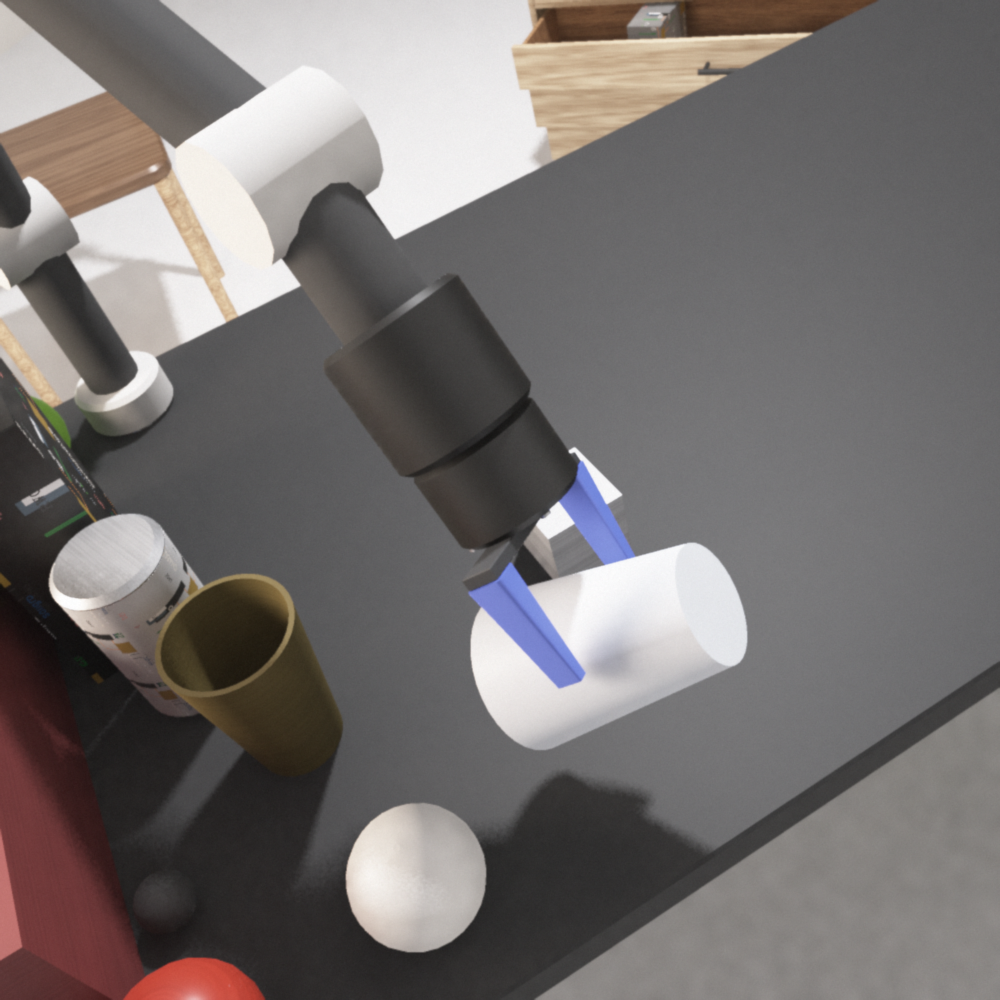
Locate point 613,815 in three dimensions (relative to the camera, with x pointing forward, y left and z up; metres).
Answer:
(0.511, -0.058, -0.162)

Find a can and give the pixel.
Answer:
(126, 596)

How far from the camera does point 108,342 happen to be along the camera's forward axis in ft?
2.520

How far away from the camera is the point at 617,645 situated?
410 millimetres

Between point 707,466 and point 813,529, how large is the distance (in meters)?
0.084

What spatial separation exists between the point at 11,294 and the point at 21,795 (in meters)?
2.307

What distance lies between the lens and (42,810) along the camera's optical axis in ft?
1.634

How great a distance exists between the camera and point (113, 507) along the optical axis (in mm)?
744

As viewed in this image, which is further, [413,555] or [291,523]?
[291,523]

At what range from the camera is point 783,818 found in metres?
0.502

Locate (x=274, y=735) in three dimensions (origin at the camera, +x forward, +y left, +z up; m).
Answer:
(0.523, 0.119, -0.124)

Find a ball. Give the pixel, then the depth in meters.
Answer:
[416, 877], 0.446 meters

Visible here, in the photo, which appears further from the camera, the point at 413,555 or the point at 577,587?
the point at 413,555

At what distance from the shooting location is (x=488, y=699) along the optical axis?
0.444 m

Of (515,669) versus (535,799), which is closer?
(515,669)

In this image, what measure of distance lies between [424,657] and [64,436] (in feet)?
1.194

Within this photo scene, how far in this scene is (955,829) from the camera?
115.8cm

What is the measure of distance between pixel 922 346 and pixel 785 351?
0.090 metres

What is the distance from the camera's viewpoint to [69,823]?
52.3 centimetres
